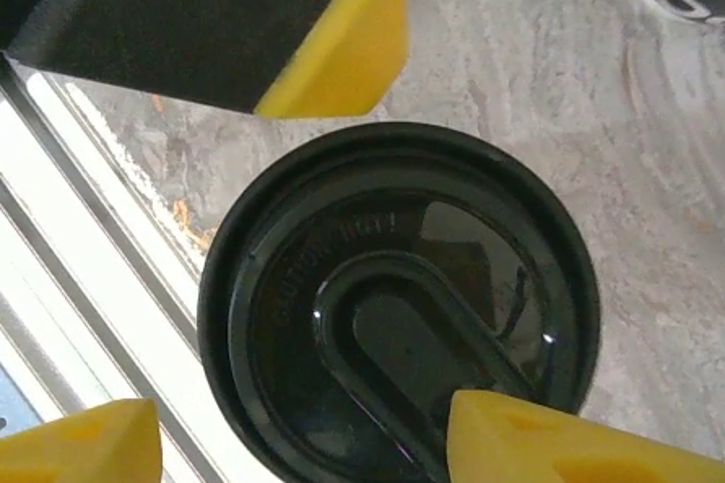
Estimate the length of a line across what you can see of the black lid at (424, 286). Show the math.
Real span ≈ 8.6 cm
Edges: (239, 436), (547, 189)
Span in pixels = sqrt((547 - 239)^2 + (436 - 189)^2) = 395 px
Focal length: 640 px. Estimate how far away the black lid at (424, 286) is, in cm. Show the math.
Depth = focal length * real span / span in pixels = 640 * 8.6 / 395 = 13.9 cm
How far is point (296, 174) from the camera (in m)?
0.141
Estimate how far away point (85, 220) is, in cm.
26.0
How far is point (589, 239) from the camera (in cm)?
24.4
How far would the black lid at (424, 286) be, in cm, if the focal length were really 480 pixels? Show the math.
Depth = focal length * real span / span in pixels = 480 * 8.6 / 395 = 10.5 cm
